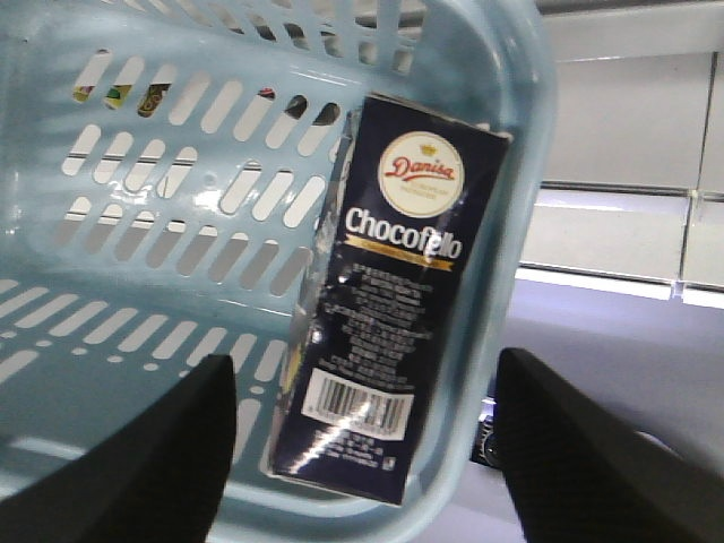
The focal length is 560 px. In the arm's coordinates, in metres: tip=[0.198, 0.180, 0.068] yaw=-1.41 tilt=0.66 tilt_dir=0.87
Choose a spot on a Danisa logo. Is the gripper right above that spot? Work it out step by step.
Danisa logo: at (421, 170)
Going straight down, the gripper lands at: (417, 380)
Gap right in the image: about 0.008 m
Gap up in the image: about 0.053 m
Image right, in the arm's axes = (cos(yaw), sin(yaw)) = (cos(-1.41), sin(-1.41)) = (0.160, -0.987)
Image up, in the arm's axes = (-sin(yaw), cos(yaw)) = (0.987, 0.160)
Move = gap right * image right + gap up * image up = 0.008 * (0.160, -0.987) + 0.053 * (0.987, 0.160) = (0.054, 0.001) m
Goal = tip + move = (0.198, 0.180) + (0.054, 0.001) = (0.252, 0.181) m
Distance to move = sqrt(0.054^2 + 0.001^2) = 0.054 m
Lined up (within 0.02 m)? 0.054 >= 0.02, so no
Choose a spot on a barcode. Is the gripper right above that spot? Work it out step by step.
Barcode: at (355, 405)
Going straight down, the gripper lands at: (417, 380)
Gap right in the image: about -0.016 m
Gap up in the image: about -0.007 m
Image right, in the arm's axes = (cos(yaw), sin(yaw)) = (cos(-1.41), sin(-1.41)) = (0.160, -0.987)
Image up, in the arm's axes = (-sin(yaw), cos(yaw)) = (0.987, 0.160)
Move = gap right * image right + gap up * image up = -0.016 * (0.160, -0.987) + (-0.007) * (0.987, 0.160) = (-0.009, 0.015) m
Goal = tip + move = (0.198, 0.180) + (-0.009, 0.015) = (0.189, 0.195) m
Distance to move = sqrt((-0.009)^2 + 0.015^2) = 0.017 m
Lined up (within 0.02 m)? 0.017 < 0.02, so yes
